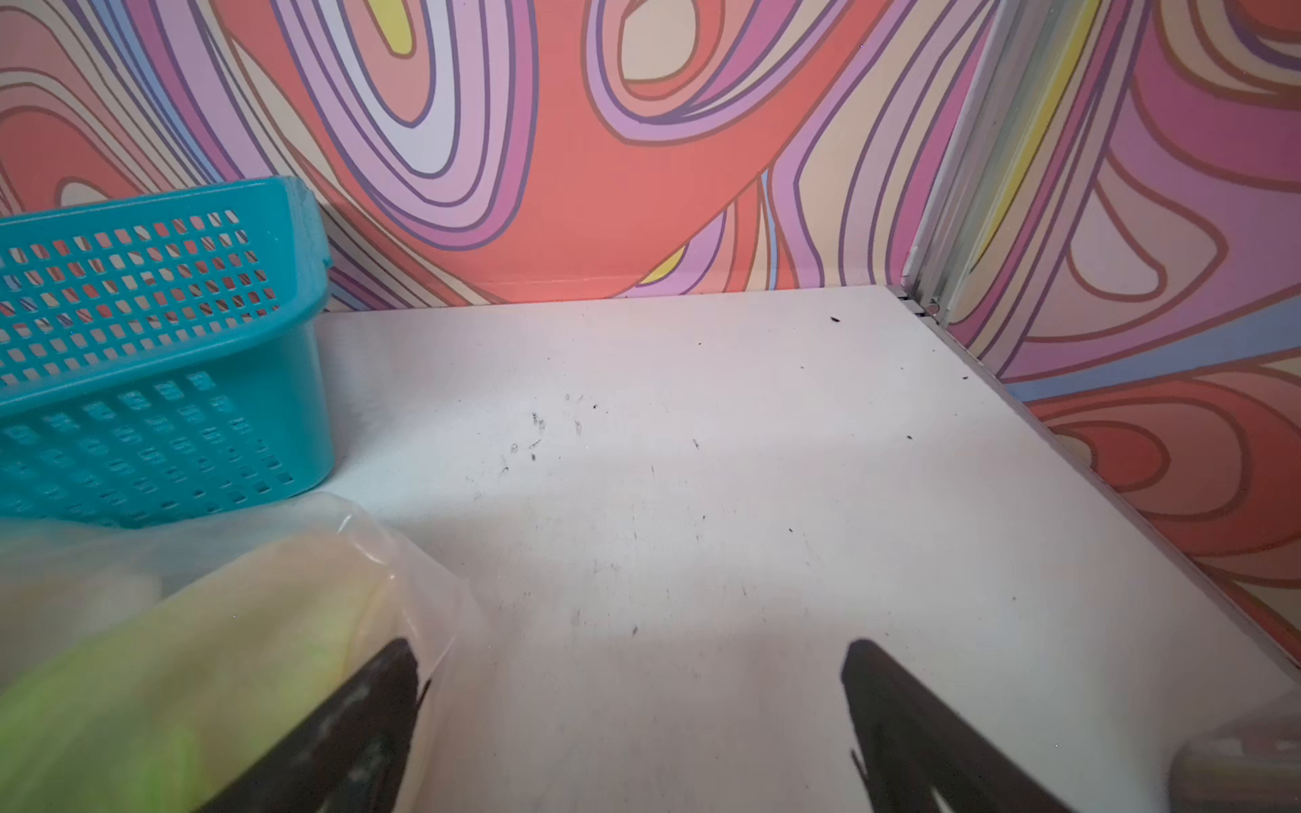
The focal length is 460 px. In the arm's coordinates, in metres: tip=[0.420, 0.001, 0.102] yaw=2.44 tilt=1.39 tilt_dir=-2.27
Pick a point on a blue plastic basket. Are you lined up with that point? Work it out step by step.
Blue plastic basket: at (164, 295)
Where the gripper would land if it went straight down: (632, 811)
Error right in the picture ≈ -0.352 m
Error up in the picture ≈ 0.273 m
Picture right, in the arm's axes = (cos(yaw), sin(yaw)) = (cos(2.44), sin(2.44)) = (-0.764, 0.645)
Picture up, in the arm's axes = (-sin(yaw), cos(yaw)) = (-0.645, -0.764)
Move = error right × picture right + error up × picture up = -0.352 × (-0.764, 0.645) + 0.273 × (-0.645, -0.764) = (0.093, -0.436) m
Target = tip + move = (0.420, 0.001) + (0.093, -0.436) = (0.513, -0.435) m
Length of the move = √(0.093² + (-0.436)²) = 0.446 m
Lined up (within 0.02 m)? 0.446 ≥ 0.02, so no
